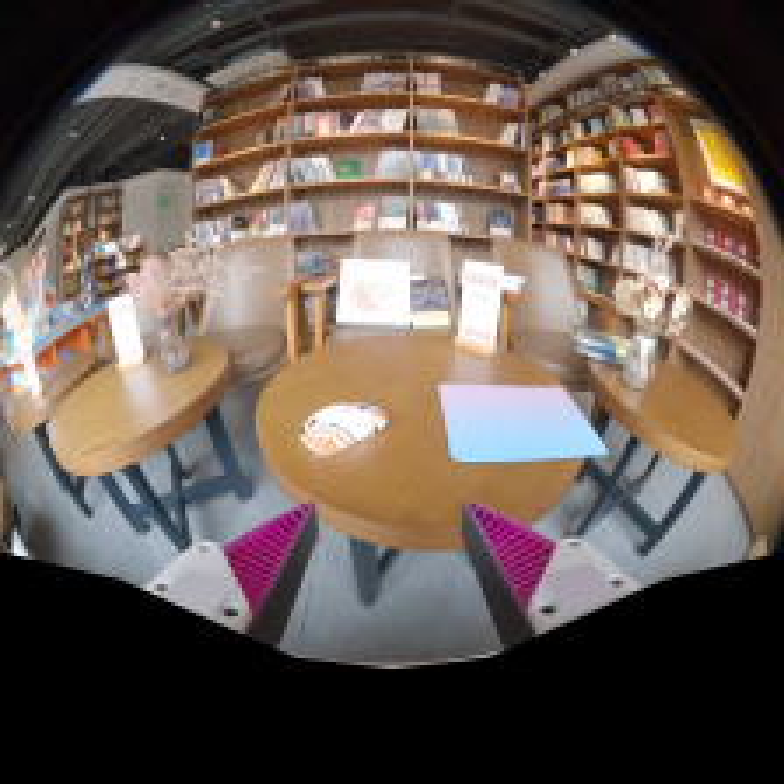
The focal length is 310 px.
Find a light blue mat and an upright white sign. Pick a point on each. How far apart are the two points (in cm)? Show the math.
Light blue mat: at (516, 425), depth: about 45.2 cm
Upright white sign: at (372, 295), depth: about 118.2 cm
Difference across the image: about 51.1 cm
Depth difference = 118.2 - 45.2 = 73.0 cm
Straight-line distance = sqrt(difference across the image^2 + depth difference^2) = sqrt(51.1^2 + 73.0^2) = 89.1 cm
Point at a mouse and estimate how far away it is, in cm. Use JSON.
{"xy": [341, 428], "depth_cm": 40.5}
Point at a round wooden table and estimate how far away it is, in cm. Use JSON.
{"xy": [414, 491], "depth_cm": 34.2}
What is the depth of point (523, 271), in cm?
121.2
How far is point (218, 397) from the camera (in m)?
0.577
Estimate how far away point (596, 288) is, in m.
2.525
